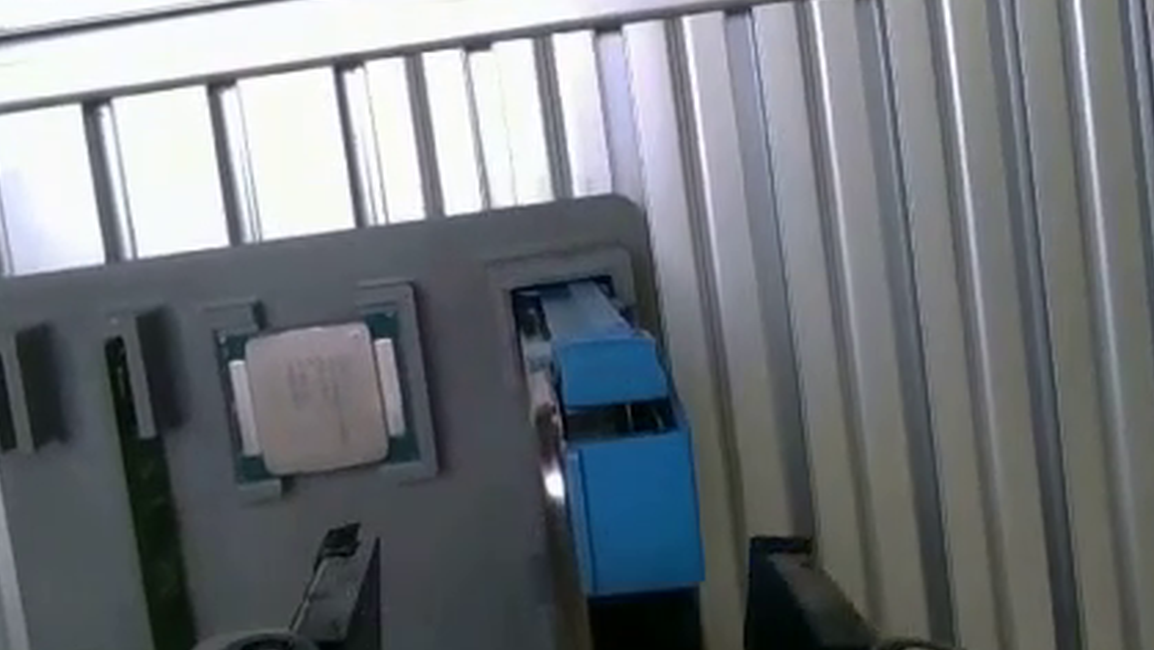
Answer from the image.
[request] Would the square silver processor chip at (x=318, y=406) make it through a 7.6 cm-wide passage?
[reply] yep
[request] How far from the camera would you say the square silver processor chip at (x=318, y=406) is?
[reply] Depth: 32.1 cm.
